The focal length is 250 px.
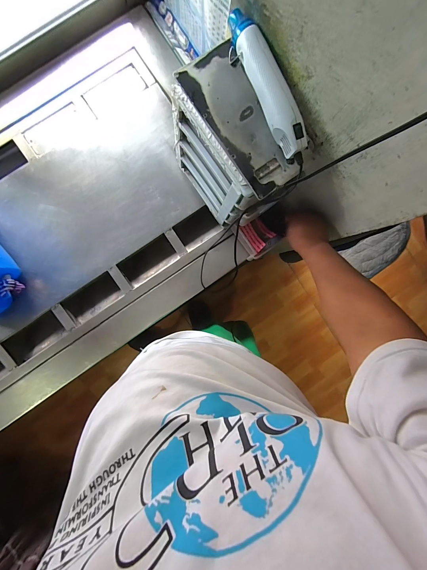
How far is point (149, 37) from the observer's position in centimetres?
61.4

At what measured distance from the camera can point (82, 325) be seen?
630 millimetres

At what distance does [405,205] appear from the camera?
0.349 metres

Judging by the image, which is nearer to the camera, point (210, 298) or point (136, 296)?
point (136, 296)

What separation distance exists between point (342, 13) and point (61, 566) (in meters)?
0.575

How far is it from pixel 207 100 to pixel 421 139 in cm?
29.7

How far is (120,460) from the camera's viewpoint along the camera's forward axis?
245 millimetres

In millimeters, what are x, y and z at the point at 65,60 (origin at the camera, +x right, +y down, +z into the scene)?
(-354, -537, 593)

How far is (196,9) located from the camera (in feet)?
1.686

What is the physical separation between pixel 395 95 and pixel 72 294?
70.4 cm

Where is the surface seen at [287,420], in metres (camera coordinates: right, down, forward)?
(0.064, 0.117, 0.215)

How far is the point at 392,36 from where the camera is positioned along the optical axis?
0.809 feet

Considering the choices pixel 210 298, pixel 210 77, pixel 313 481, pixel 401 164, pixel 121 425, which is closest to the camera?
pixel 313 481

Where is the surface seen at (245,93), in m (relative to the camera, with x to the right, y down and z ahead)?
(0.052, -0.307, 0.397)

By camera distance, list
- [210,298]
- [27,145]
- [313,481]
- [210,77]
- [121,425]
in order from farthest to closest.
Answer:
[210,298] > [27,145] > [210,77] > [121,425] > [313,481]

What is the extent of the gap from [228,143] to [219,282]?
33.11 inches

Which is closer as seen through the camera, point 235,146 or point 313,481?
point 313,481

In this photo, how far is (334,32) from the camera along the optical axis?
11.28 inches

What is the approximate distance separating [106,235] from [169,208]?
17.3cm

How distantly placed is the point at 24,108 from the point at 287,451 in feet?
2.756

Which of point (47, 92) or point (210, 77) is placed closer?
point (210, 77)

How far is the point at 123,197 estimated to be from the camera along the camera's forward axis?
619 mm

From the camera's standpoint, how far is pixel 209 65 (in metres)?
0.390
